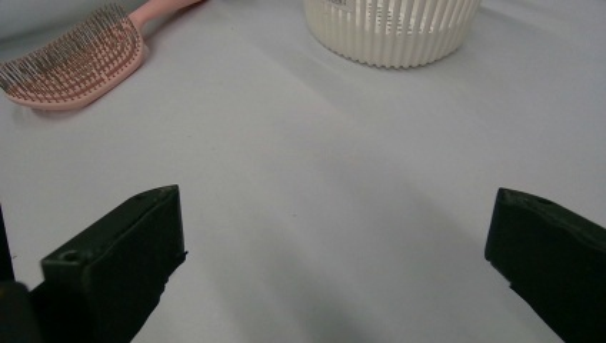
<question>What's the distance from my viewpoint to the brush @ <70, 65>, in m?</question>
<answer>0.278</answer>
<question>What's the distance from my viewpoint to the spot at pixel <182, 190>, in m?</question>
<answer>0.197</answer>
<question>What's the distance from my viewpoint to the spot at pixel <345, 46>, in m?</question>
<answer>0.254</answer>
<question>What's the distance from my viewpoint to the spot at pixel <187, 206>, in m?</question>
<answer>0.190</answer>
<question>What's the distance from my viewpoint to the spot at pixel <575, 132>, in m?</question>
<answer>0.199</answer>
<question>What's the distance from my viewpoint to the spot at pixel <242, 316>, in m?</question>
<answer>0.150</answer>
